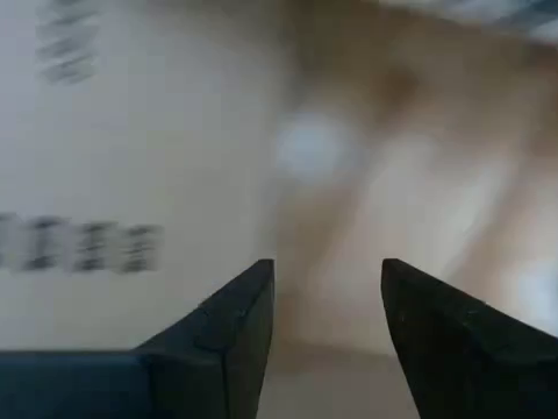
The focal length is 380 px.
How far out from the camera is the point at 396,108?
20.4 centimetres

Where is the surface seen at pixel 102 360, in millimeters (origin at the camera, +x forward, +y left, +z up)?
(35, 16, -14)

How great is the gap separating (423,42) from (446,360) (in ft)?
0.608

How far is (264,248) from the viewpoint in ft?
0.676

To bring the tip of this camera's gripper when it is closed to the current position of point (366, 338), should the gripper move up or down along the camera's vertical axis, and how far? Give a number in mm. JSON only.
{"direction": "down", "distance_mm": 52}

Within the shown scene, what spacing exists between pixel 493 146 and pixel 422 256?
7.4 cm

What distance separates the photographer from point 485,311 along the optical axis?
2.75 inches

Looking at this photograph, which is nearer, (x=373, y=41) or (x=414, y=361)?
(x=414, y=361)

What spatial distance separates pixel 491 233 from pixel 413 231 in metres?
0.045

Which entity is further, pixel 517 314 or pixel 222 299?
pixel 517 314

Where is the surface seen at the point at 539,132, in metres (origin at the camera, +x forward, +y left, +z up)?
(0.204, -0.148, 0.044)

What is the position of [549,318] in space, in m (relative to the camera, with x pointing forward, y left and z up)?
(0.209, -0.158, -0.063)

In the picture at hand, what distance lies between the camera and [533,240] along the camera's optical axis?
0.207m

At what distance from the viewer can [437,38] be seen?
0.202 meters

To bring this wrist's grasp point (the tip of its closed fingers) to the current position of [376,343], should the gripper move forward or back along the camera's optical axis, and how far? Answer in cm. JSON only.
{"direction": "forward", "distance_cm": 10.0}

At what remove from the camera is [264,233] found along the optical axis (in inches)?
8.10

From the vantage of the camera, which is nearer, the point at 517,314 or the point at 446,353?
the point at 446,353

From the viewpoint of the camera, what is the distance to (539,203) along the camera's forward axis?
206 millimetres

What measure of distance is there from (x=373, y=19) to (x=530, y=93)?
98 mm

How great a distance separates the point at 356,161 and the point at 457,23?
0.310 feet

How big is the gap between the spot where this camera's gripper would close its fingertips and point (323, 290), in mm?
102

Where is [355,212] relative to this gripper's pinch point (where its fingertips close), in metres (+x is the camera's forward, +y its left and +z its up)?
(0.098, -0.026, 0.018)

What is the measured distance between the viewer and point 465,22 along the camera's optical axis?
20.2 cm

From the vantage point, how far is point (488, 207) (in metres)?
0.207

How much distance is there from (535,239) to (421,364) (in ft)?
0.569
